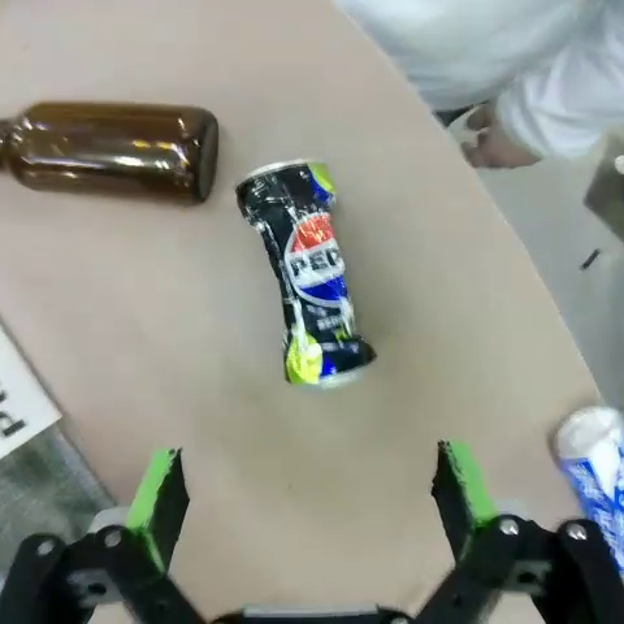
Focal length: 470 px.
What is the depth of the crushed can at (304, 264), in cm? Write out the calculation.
True size ≈ 11.2 cm
Opposite edges: (277, 164), (337, 383)
Size in the image = √((337 − 277)² + (383 − 164)²) = 227 px
Distance from the camera = focal length × true size / size in the image = 470 × 11.2 / 227 = 23.2 cm
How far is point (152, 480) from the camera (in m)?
0.125
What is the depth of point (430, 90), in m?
0.387
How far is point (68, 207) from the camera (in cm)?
26.7
